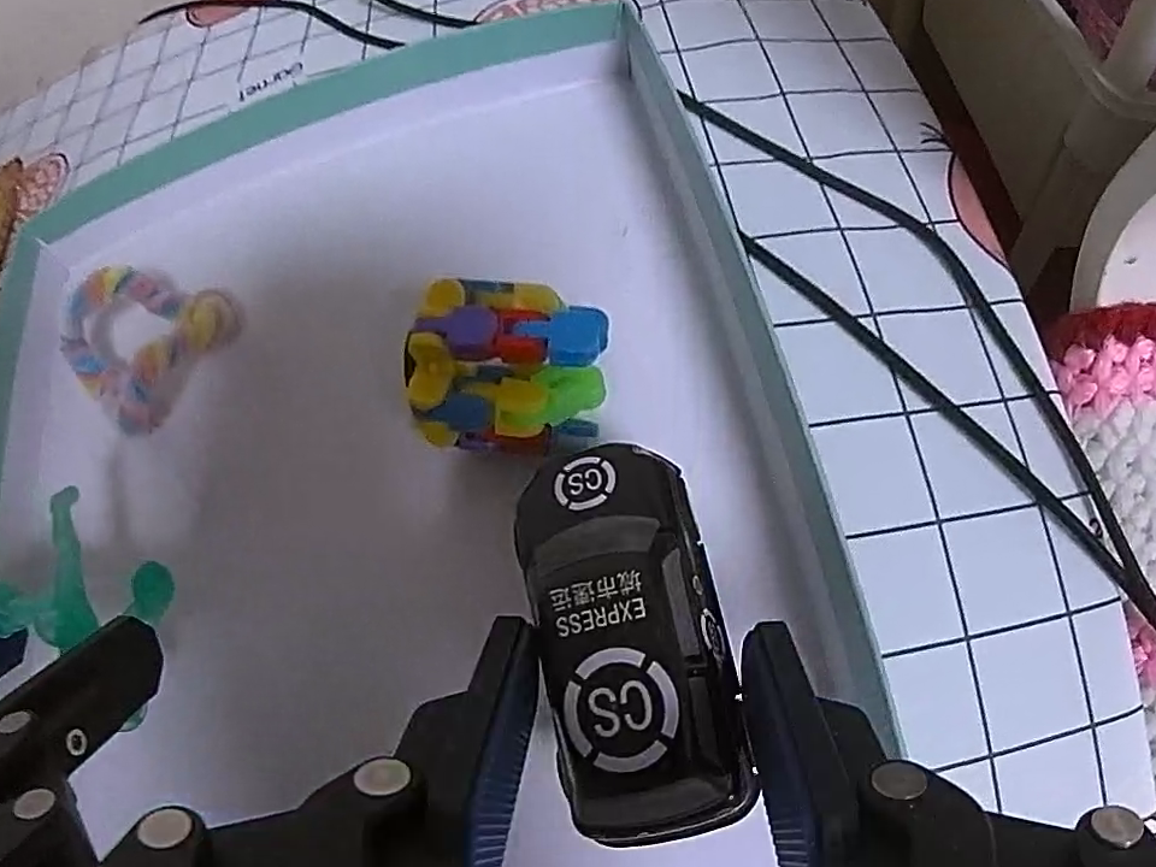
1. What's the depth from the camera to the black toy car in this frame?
roughly 102 mm
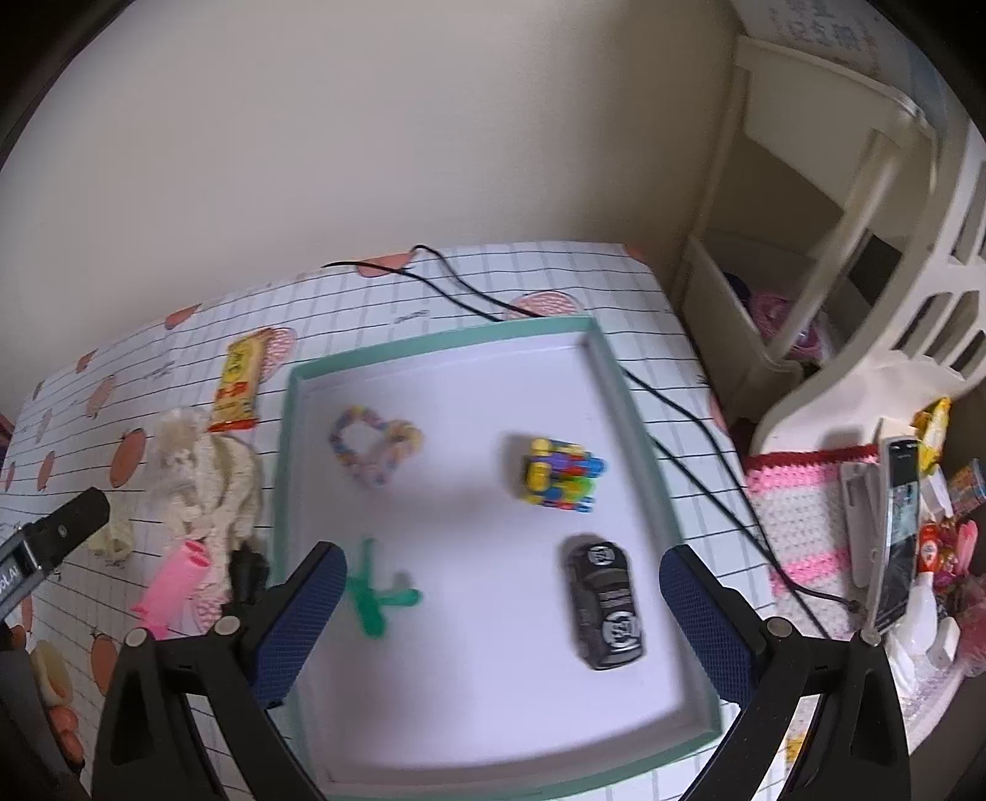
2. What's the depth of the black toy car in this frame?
roughly 162 mm
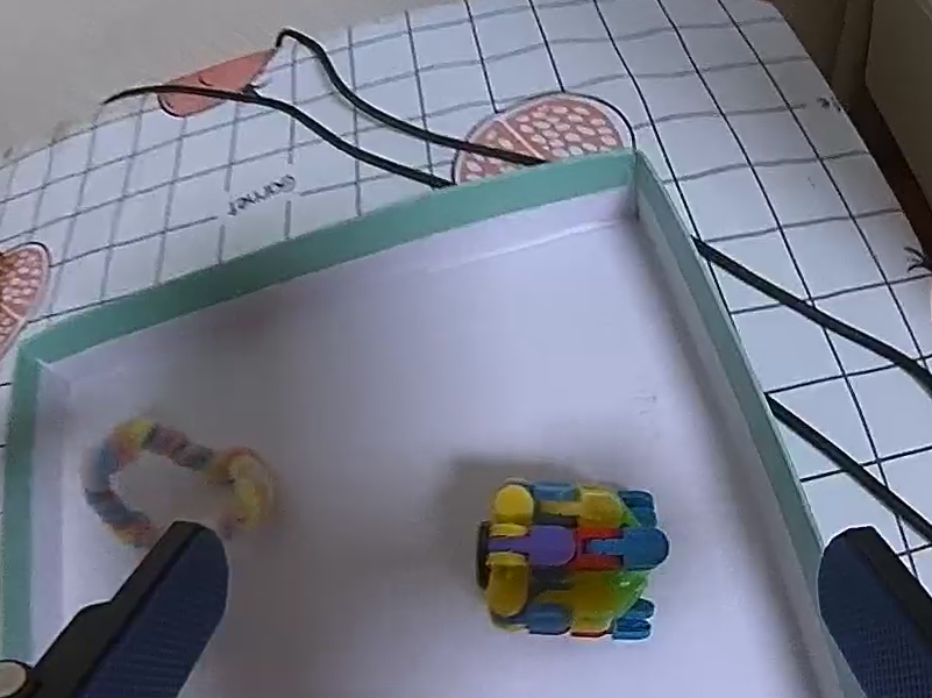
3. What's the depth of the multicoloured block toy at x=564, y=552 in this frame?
roughly 150 mm
